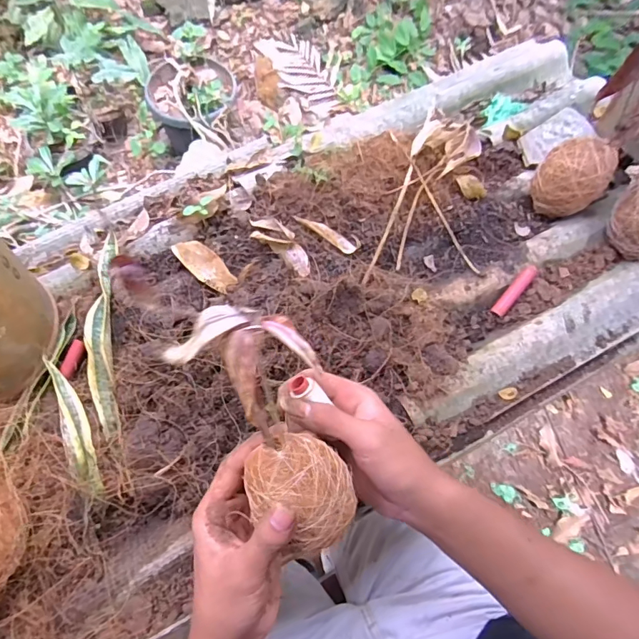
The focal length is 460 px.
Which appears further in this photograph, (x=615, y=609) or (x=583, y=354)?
(x=583, y=354)

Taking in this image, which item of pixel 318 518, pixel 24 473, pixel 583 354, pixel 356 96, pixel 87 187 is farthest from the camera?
pixel 356 96

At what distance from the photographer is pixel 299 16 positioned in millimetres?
2215

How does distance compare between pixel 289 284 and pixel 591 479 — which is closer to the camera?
pixel 289 284

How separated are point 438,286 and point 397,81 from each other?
1.875m

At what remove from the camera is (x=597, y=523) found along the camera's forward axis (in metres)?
0.999

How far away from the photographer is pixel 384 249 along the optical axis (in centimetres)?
47.7

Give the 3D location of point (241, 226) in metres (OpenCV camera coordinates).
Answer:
(-0.084, -0.093, 0.496)

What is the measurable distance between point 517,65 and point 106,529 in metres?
0.678

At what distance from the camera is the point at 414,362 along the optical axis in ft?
1.339

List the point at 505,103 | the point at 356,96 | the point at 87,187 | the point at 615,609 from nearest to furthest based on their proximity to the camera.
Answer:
1. the point at 615,609
2. the point at 505,103
3. the point at 87,187
4. the point at 356,96

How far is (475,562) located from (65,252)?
0.507 meters

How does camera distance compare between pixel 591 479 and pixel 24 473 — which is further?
pixel 591 479

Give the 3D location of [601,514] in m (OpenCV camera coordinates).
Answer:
(0.629, 0.442, 1.011)

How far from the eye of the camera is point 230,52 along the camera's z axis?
2214 mm

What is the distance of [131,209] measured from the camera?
53.0 cm

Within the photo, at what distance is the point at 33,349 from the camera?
0.396 meters

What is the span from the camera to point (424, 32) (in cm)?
220.2

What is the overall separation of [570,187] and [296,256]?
270 millimetres

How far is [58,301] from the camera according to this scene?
18.38 inches

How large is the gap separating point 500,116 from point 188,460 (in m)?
0.516

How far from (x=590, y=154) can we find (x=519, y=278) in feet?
0.417

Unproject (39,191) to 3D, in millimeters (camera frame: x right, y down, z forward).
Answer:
(-1036, -456, 1723)
